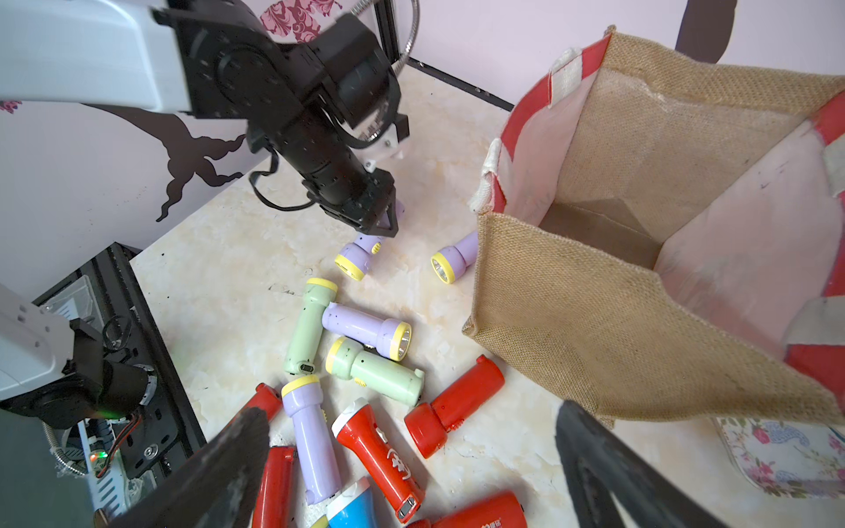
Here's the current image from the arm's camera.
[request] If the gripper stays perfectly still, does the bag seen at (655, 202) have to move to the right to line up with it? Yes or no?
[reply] No.
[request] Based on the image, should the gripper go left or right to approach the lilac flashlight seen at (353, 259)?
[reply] Left.
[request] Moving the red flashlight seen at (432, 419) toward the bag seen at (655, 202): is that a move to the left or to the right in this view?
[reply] Right.
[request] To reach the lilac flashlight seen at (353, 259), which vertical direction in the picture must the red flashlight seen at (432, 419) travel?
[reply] Up.
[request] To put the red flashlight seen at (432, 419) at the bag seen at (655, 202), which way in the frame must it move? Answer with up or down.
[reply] Up.
